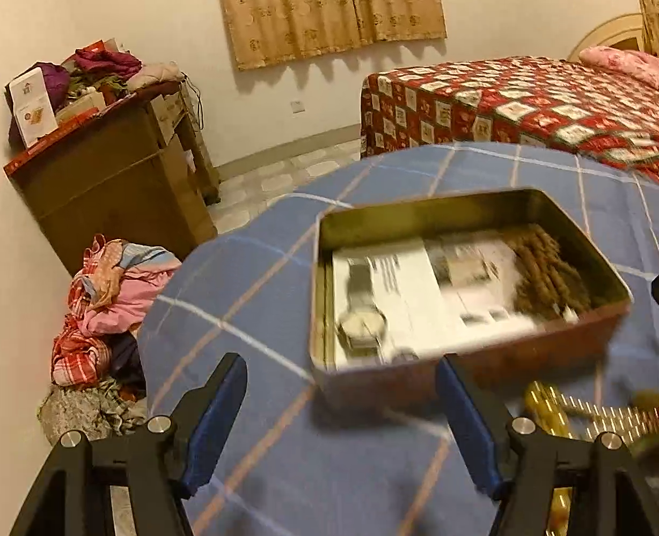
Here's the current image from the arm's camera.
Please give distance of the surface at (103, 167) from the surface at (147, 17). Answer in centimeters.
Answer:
Going straight from the surface at (103, 167) to the surface at (147, 17) covers 136.8 cm.
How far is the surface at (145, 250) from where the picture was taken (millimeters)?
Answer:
The camera sees the surface at (145, 250) at a depth of 1028 mm.
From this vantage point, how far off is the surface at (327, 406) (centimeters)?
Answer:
The estimated depth of the surface at (327, 406) from the camera is 18.6 cm.
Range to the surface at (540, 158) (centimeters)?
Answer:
Looking through the camera, the surface at (540, 158) is about 36.6 cm away.
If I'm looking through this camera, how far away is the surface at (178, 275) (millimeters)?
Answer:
From the lens, the surface at (178, 275) is about 346 mm away.
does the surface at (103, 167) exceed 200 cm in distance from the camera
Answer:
no
